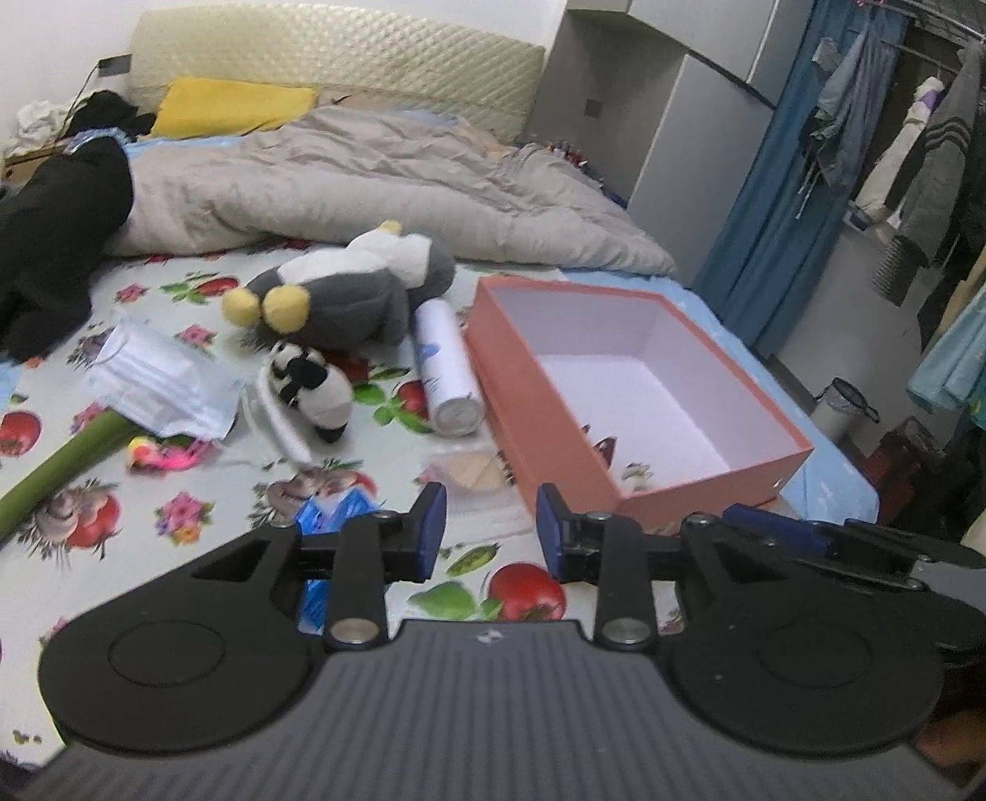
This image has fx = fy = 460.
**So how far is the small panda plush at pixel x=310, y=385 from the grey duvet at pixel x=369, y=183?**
51.3 centimetres

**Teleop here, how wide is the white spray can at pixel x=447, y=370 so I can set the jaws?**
6.0 centimetres

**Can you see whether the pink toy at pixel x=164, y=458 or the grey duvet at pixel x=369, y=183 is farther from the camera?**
The grey duvet

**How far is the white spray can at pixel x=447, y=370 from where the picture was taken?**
50.0 centimetres

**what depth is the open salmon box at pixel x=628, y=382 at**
66.7 centimetres

